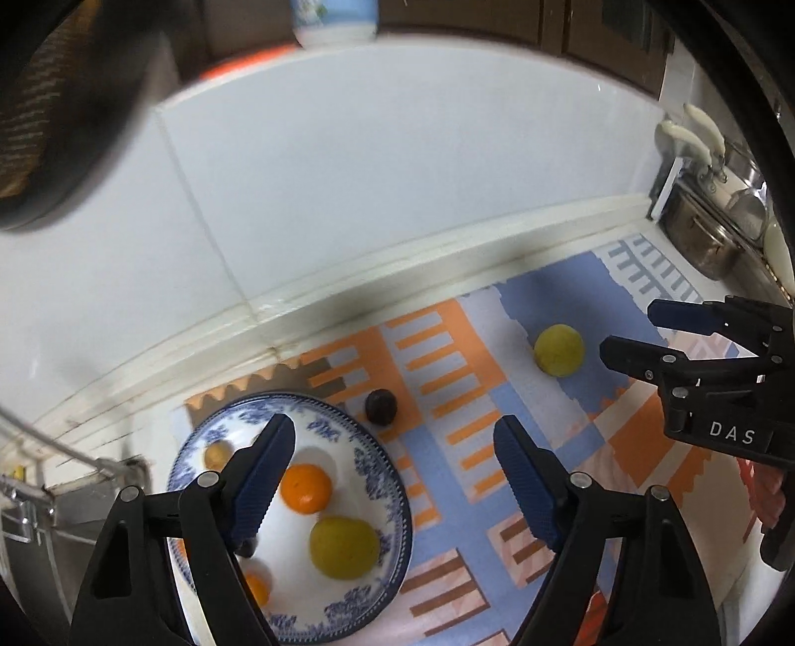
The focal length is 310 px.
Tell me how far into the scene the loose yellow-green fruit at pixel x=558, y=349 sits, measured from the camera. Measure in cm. 23.8 cm
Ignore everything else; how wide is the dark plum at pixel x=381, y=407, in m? 0.027 m
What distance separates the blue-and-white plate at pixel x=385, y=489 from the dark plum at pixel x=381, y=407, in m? 0.064 m
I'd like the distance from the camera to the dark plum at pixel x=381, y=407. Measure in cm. 23.4 cm
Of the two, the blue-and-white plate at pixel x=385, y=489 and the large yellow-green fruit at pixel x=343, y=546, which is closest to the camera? the large yellow-green fruit
